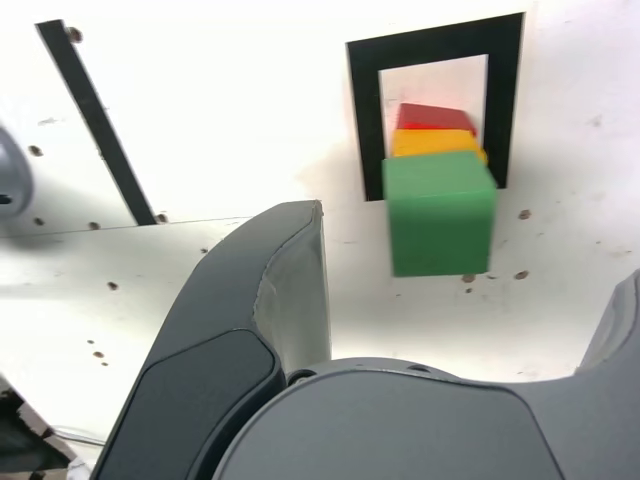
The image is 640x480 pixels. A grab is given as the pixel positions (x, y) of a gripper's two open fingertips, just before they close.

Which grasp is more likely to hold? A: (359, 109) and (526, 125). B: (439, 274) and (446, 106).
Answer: B

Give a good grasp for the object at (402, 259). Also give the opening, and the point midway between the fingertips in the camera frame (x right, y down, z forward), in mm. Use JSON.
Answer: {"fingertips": [[363, 206], [504, 195]], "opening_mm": 61, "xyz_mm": [52, -18, 176]}

